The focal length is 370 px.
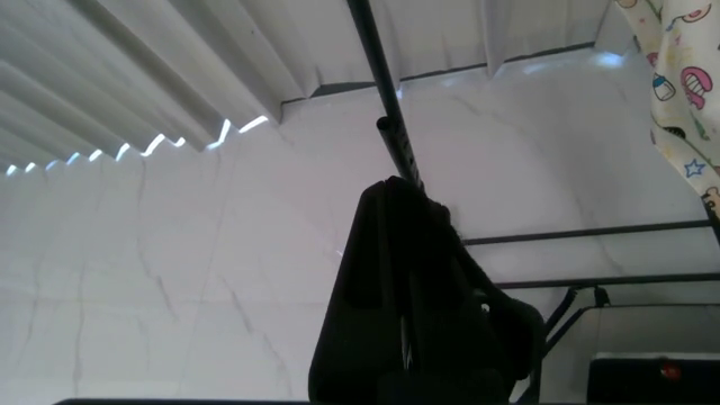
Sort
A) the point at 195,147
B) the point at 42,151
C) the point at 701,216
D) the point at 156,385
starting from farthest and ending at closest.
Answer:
the point at 42,151, the point at 195,147, the point at 156,385, the point at 701,216

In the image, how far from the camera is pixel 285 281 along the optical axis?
1325 millimetres

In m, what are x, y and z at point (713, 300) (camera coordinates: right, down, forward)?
(0.896, 0.246, 0.914)

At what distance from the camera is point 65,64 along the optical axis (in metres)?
1.43

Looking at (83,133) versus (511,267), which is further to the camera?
(83,133)

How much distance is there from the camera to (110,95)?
1.59 m

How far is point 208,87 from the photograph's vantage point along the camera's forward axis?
4.892ft

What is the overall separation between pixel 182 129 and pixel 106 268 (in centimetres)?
71.8

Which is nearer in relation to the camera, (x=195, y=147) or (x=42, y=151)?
(x=195, y=147)

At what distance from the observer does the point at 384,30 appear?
4.254 ft

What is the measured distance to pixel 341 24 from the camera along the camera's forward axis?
4.280ft

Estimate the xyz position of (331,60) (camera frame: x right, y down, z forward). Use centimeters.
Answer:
(-11.0, -58.6, 148.9)

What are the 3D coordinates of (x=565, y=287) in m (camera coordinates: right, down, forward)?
(0.588, 0.239, 1.030)

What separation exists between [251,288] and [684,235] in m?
1.36

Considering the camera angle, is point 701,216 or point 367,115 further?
point 367,115

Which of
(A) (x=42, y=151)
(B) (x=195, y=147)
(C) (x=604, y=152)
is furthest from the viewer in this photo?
(A) (x=42, y=151)

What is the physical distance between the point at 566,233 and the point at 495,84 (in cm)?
63.1

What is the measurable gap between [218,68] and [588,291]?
1439 mm

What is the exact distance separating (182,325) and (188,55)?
3.362 feet

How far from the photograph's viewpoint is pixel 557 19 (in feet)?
4.16

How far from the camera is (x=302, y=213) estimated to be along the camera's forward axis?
1.43 metres

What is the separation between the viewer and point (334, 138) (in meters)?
1.53

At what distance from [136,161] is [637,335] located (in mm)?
2112
